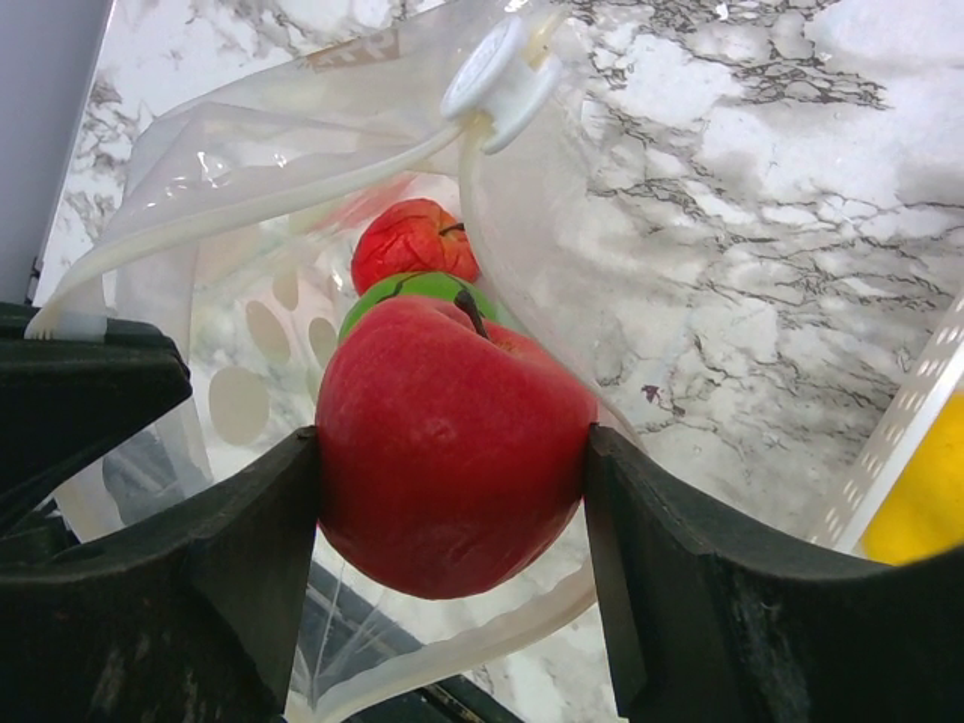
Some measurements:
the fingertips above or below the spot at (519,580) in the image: above
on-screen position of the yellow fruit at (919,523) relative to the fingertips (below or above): below
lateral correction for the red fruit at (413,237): 2.9 cm left
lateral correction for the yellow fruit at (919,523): 17.6 cm right
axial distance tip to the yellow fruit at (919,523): 1.8 cm
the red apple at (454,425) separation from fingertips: 3.0 cm
